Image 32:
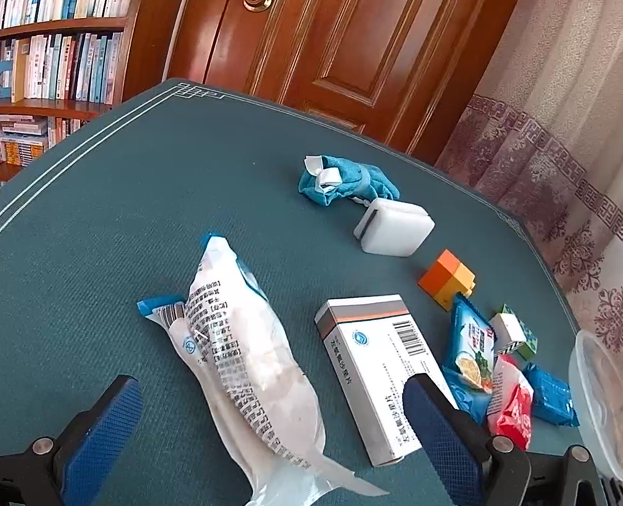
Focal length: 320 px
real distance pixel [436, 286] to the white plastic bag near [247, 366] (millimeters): 201
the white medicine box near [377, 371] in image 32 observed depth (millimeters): 164
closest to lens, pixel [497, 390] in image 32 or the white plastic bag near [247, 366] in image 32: white plastic bag near [247, 366] in image 32
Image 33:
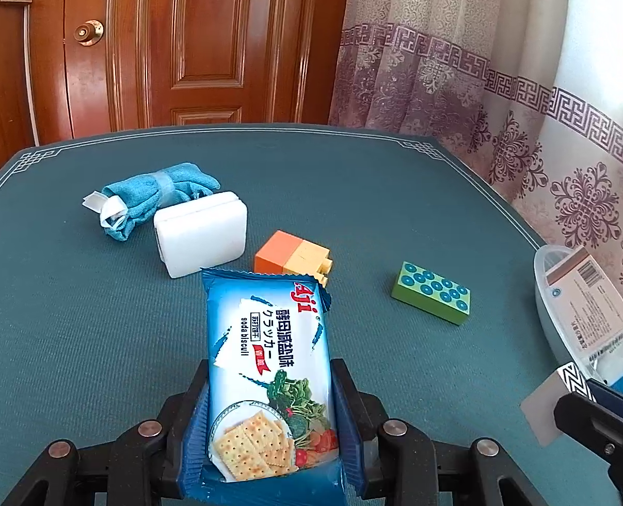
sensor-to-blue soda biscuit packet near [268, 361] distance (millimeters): 105
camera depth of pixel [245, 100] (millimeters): 778
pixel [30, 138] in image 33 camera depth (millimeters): 577
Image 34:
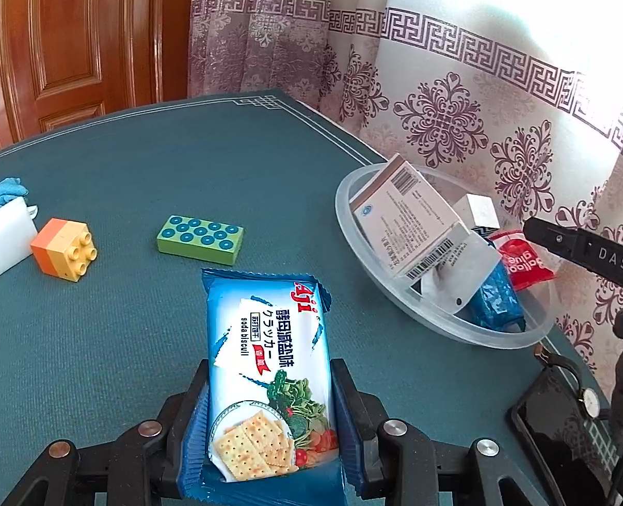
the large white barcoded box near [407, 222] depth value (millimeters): 213
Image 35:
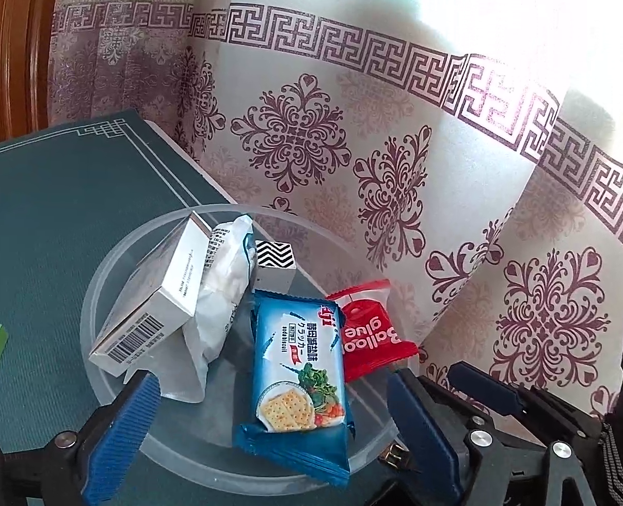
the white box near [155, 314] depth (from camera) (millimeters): 119
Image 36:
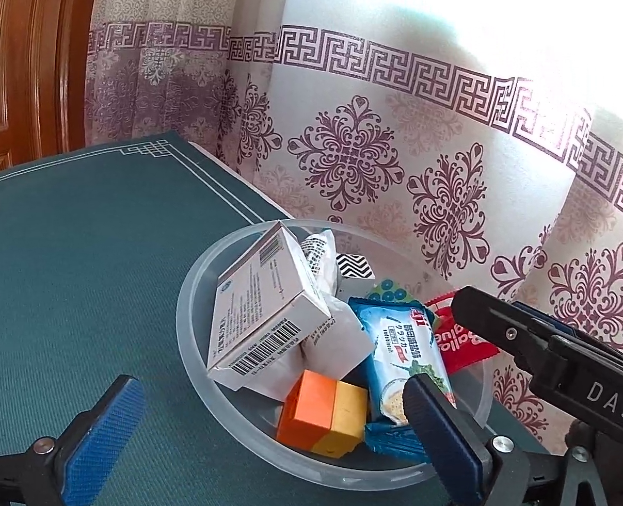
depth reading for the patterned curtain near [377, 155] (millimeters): 364
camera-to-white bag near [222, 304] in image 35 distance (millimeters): 173
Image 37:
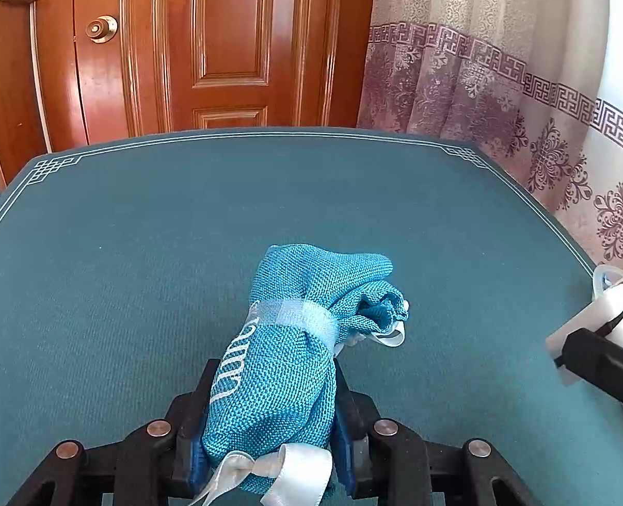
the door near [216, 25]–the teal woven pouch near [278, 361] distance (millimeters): 788
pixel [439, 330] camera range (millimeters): 199
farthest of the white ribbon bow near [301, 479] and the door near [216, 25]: door
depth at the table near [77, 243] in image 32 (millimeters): 170
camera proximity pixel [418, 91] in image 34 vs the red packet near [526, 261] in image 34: red packet near [526, 261] in image 34
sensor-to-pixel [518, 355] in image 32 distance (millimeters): 265
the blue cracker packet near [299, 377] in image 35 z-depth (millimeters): 149
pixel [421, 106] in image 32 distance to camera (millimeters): 835
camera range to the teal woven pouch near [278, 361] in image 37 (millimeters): 86
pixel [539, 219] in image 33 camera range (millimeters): 397
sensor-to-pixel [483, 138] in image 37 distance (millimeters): 534
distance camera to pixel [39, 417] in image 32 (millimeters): 90
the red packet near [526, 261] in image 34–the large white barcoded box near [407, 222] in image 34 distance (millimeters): 146
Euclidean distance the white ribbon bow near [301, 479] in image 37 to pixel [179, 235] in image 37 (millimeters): 212
